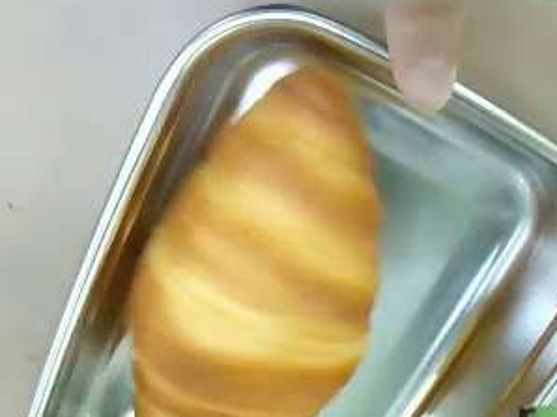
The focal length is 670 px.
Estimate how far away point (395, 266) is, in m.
0.22
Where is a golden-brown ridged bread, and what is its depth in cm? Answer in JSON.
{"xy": [255, 283], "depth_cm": 16.3}
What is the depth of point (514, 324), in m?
0.20
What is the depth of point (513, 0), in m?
0.18
